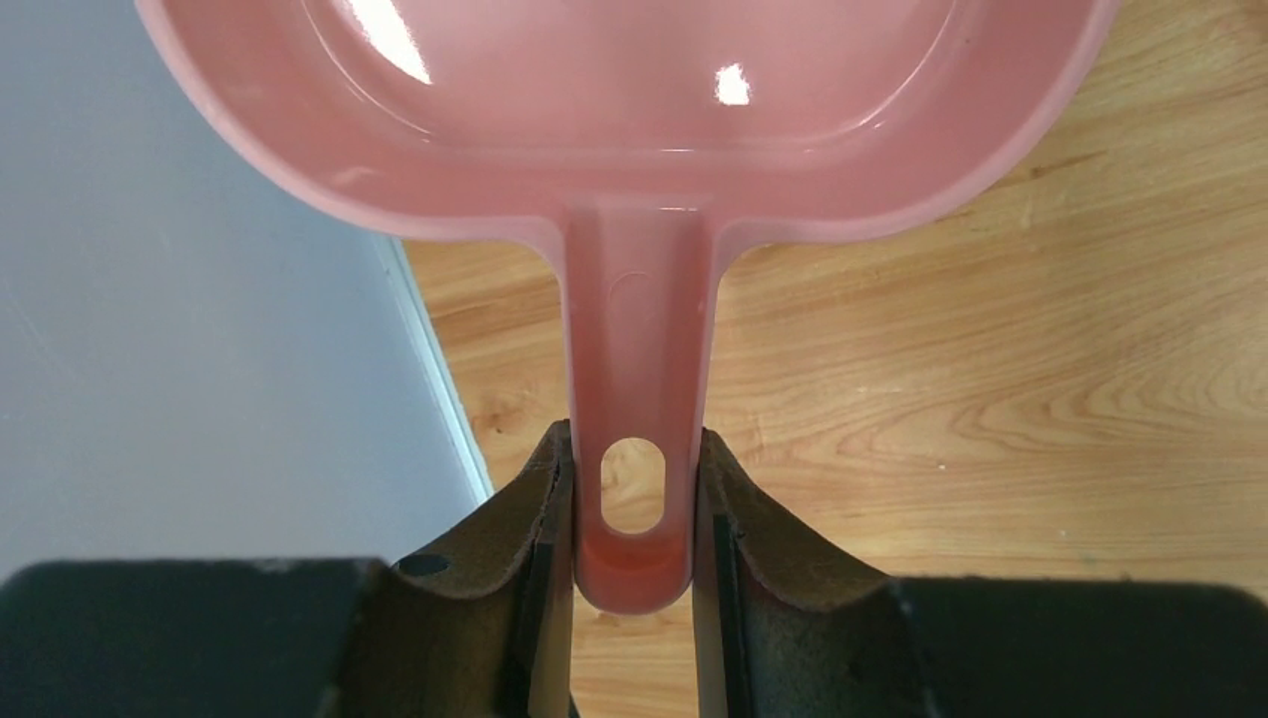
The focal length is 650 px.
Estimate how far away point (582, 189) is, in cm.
11.0
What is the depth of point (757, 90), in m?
0.12
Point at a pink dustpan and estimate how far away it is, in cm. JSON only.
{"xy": [645, 135], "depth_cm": 12.1}
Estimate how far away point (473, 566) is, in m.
0.07
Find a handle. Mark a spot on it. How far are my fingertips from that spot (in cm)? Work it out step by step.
Where the fingertips would meet: pixel (639, 440), depth: about 14.9 cm
Handle: pixel (636, 277), depth: about 10.6 cm
Forward = object depth - fingertip depth = 10.6 - 14.9 = -4.3 cm
Right of the fingertips: about 0.0 cm
Down from the fingertips: about -3.2 cm
Distance = sqrt(forward^2 + right^2 + down^2) = sqrt((-4.3)^2 + 0.0^2 + (-3.2)^2) = 5.4 cm
